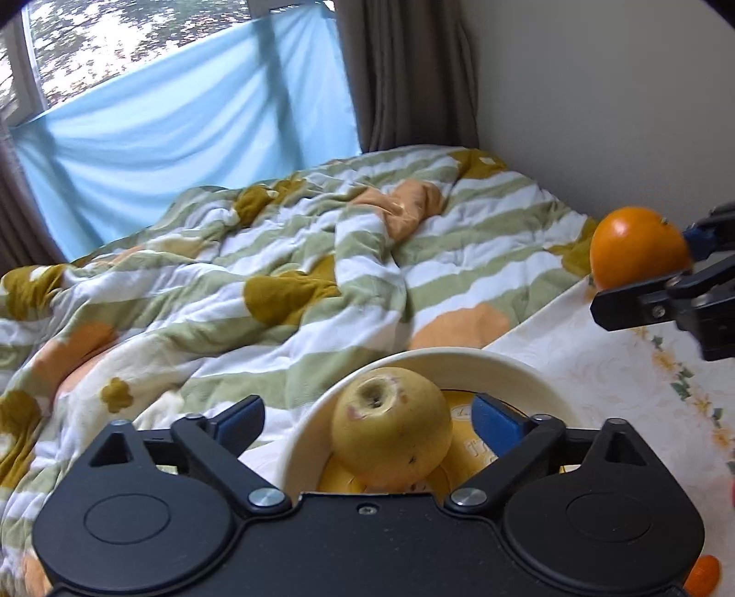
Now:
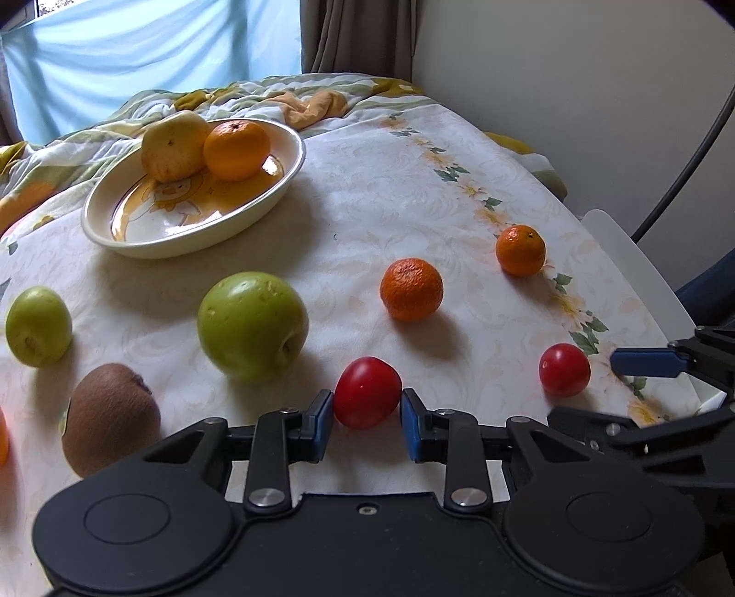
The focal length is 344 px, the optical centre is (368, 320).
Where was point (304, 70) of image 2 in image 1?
[363, 147]
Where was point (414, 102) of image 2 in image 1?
[510, 182]
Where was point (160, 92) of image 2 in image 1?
[211, 189]
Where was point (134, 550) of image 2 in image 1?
on the gripper
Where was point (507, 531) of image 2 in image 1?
on the gripper
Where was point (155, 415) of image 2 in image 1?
out of view
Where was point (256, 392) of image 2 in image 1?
out of view
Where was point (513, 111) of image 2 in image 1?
[608, 178]
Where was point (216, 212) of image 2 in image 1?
hidden
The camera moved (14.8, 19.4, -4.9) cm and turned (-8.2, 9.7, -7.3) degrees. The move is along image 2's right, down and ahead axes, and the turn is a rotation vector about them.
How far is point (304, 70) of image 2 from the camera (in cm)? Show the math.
Match in image 1: (363, 147)
Lens distortion: too large to triangulate
Estimated depth ≈ 112.1 cm
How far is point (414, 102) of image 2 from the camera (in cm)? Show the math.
Match in image 1: (510, 182)
Lens distortion: too large to triangulate
Estimated depth ≈ 81.8 cm
